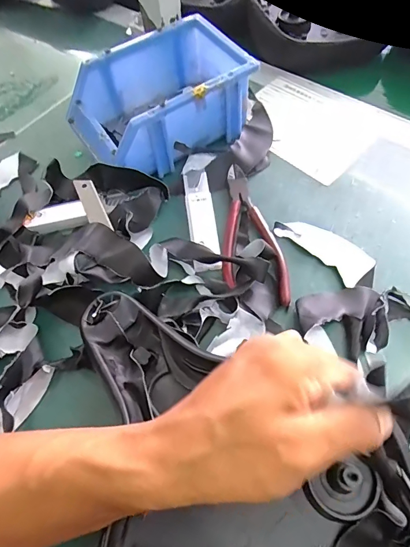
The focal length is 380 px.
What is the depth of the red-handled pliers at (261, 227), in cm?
35.9
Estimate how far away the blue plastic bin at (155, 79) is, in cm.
40.5
